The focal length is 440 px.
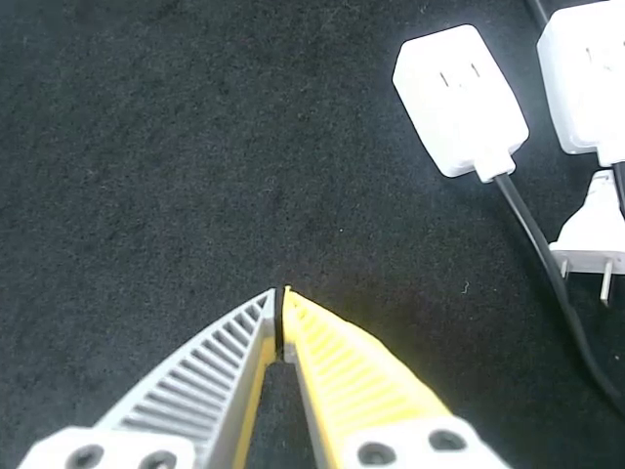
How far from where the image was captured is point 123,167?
0.168 meters

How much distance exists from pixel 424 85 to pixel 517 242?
6.4 cm

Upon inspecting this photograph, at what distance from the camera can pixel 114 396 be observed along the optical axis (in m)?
0.147

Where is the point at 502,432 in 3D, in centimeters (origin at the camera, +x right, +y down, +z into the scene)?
(6.4, 6.5, 14.3)

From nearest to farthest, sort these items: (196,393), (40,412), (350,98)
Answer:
(196,393) → (40,412) → (350,98)

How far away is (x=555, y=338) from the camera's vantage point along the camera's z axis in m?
0.150

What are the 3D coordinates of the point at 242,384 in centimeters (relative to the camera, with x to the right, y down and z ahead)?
(-1.3, 3.4, 9.7)

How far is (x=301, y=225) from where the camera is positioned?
16.1 cm

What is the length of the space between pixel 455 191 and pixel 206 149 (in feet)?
0.310

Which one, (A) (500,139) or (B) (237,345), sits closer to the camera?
(B) (237,345)

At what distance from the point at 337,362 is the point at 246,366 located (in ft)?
0.067

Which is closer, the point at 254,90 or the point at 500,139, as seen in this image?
the point at 500,139

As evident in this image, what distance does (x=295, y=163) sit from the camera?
16.7cm

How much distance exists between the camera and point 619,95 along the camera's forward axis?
156 millimetres

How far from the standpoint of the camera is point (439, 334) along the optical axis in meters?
0.151

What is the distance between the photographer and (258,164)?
0.167 metres

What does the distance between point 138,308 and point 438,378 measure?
0.343ft
